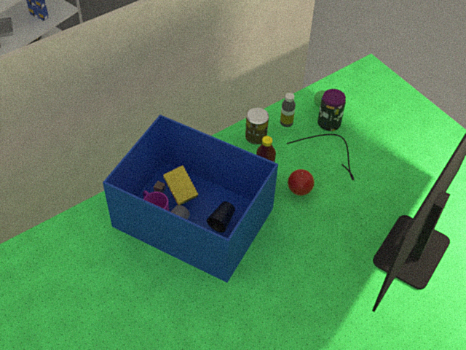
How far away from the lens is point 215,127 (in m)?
2.87

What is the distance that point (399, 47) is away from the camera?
3735 millimetres

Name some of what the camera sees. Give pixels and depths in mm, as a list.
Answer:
- cup [221, 216]: 1963 mm
- bottle [287, 110]: 2221 mm

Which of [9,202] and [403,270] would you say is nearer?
[403,270]

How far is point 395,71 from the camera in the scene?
361.0cm

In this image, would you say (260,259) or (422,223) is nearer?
(422,223)

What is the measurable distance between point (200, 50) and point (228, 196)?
0.67 meters

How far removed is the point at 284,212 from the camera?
2.06 m

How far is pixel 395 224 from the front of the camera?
6.659ft

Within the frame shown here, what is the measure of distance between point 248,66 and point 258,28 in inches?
7.21

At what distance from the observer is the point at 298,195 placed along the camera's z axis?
2.08m

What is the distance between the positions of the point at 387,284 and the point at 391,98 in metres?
0.91

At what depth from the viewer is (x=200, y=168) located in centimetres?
209.4

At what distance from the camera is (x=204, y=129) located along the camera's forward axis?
2.83 metres

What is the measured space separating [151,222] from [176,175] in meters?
0.20

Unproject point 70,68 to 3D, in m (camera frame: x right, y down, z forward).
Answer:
(-0.529, -0.346, 2.155)

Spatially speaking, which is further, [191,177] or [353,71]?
[353,71]

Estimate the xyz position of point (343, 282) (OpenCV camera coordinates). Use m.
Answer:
(0.319, 0.311, 1.910)
